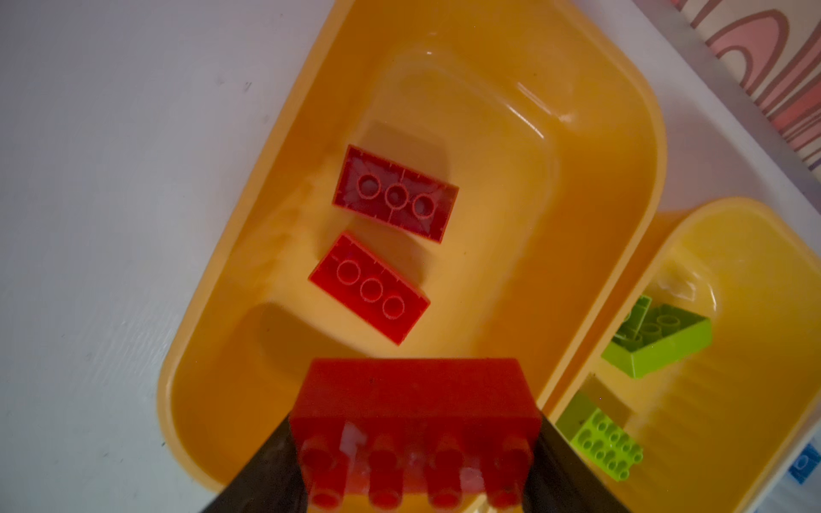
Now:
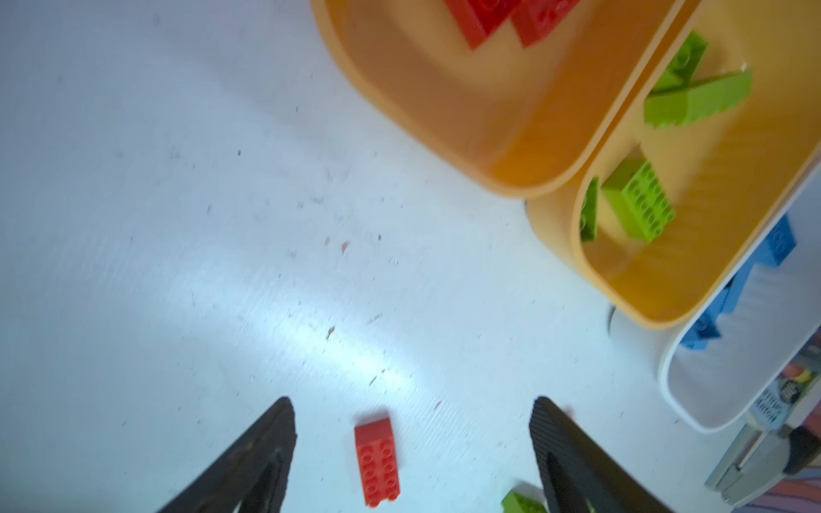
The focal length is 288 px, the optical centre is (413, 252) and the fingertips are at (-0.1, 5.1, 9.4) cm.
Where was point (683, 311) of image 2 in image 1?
out of view
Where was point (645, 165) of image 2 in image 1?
[596, 413]
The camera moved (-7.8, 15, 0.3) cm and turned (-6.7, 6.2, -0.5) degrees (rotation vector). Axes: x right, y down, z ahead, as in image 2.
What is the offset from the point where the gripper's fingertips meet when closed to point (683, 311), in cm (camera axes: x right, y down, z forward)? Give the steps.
In image 1: out of view, so can't triangulate
Depth ≈ 22.4 cm
Right of the camera ≈ 21.1 cm
Down from the camera ≈ 4.3 cm
Offset = (right, down, depth) - fingertips = (21.1, 4.3, 22.4) - (-0.1, 5.1, 9.4) = (21.2, -0.8, 13.0) cm
Between the fingers? no
